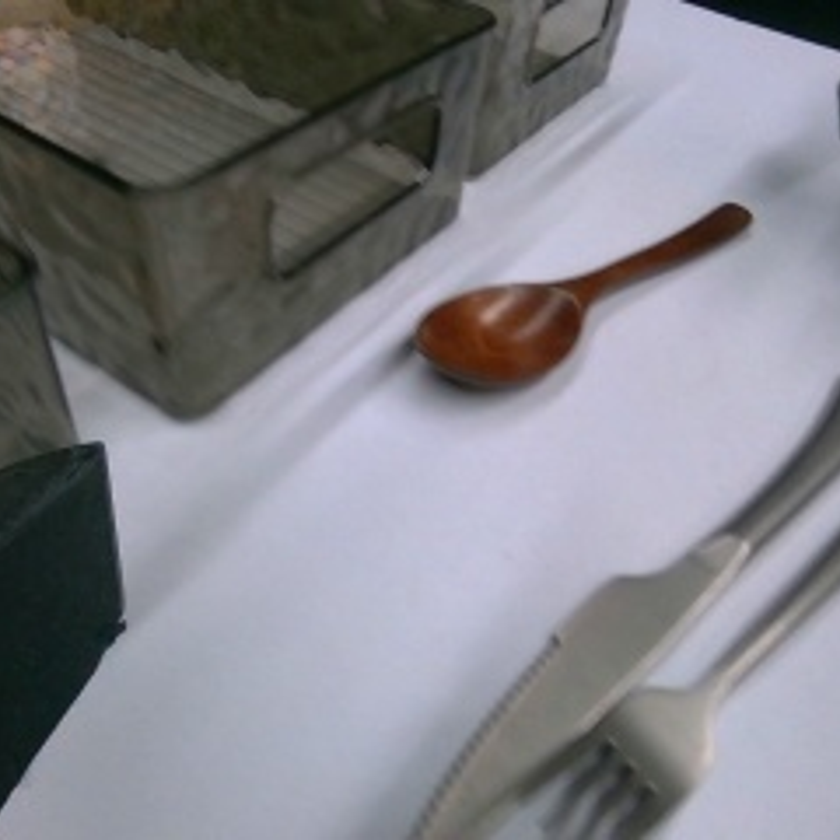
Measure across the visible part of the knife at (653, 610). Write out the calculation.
Actual span ≈ 2.0 cm
Edge pixels: (620, 578), (681, 636)
Span in pixels = sqrt((681 - 620)^2 + (636 - 578)^2) = 84 px
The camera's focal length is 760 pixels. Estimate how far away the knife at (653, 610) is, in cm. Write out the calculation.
Depth = focal length * actual span / span in pixels = 760 * 2.0 / 84 = 18.1 cm
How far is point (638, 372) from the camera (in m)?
0.259
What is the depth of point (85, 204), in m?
0.180
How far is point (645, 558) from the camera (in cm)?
21.0
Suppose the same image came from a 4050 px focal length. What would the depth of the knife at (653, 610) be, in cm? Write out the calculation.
Depth = focal length * actual span / span in pixels = 4050 * 2.0 / 84 = 96.4 cm
